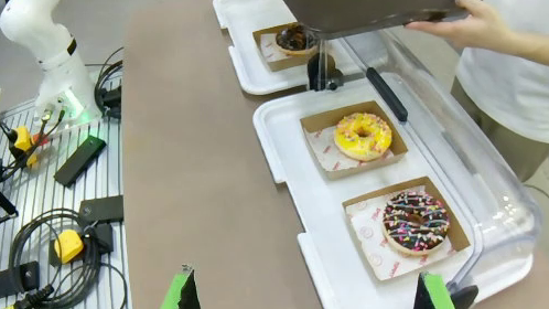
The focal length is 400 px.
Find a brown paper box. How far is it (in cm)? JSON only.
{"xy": [325, 119], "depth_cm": 68.5}
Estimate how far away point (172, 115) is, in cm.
75.8
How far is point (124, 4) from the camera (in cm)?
288.0
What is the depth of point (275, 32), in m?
0.87
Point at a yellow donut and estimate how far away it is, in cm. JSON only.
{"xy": [362, 135], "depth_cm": 65.4}
